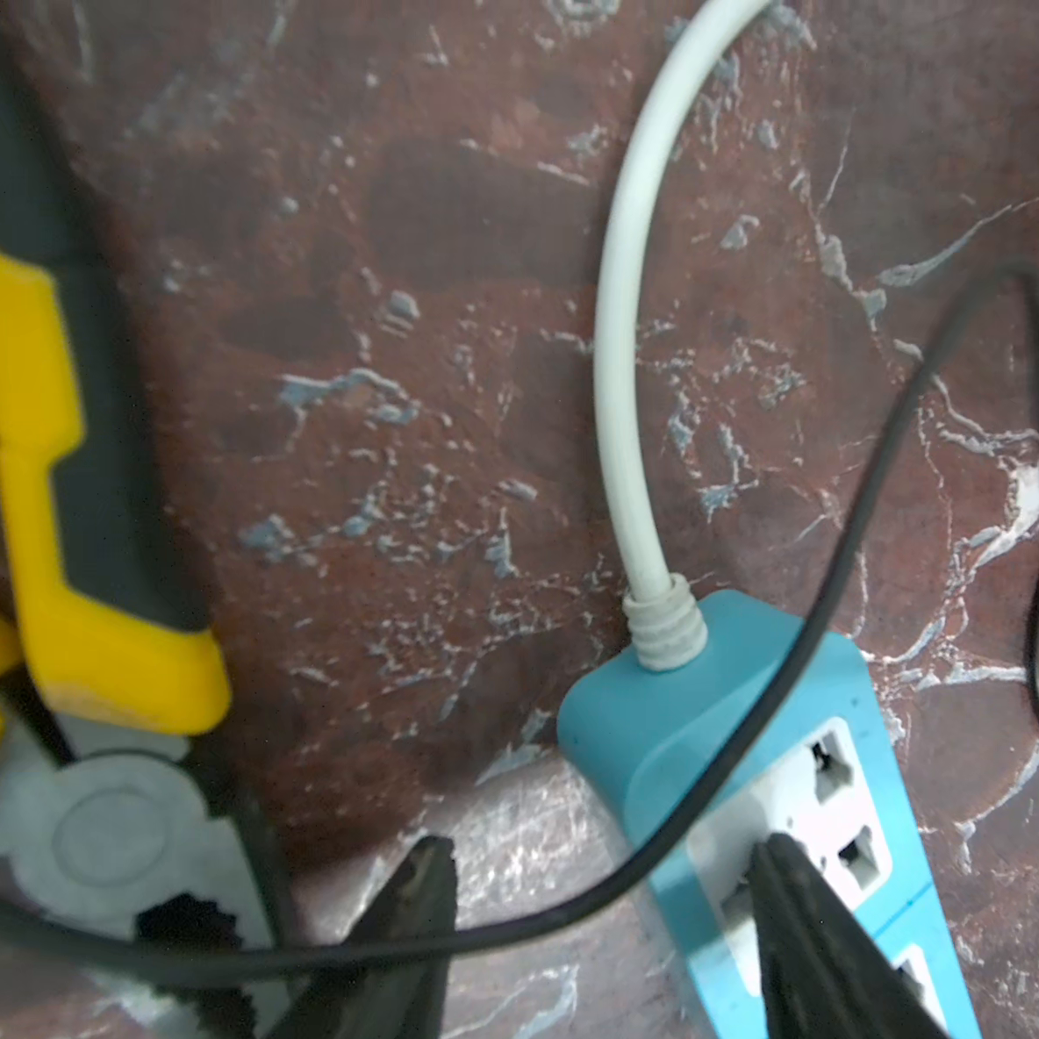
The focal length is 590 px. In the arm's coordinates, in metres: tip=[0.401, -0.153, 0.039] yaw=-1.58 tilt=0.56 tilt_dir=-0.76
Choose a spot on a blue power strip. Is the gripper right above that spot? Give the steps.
Blue power strip: pixel (645, 726)
Where the gripper would land: (599, 858)
Gap right in the image ≈ 0.007 m
Gap up in the image ≈ 0.020 m
Image right, in the arm's axes = (cos(yaw), sin(yaw)) = (cos(-1.58), sin(-1.58)) = (-0.009, -1.000)
Image up, in the arm's axes = (-sin(yaw), cos(yaw)) = (1.000, -0.009)
Move = gap right × image right + gap up × image up = 0.007 × (-0.009, -1.000) + 0.020 × (1.000, -0.009) = (0.020, -0.007) m
New position = tip + move = (0.401, -0.153) + (0.020, -0.007) = (0.421, -0.160) m
Distance to move = √(0.020² + (-0.007)²) = 0.021 m
Lined up (within 0.02 m)? 0.021 ≥ 0.02, so no
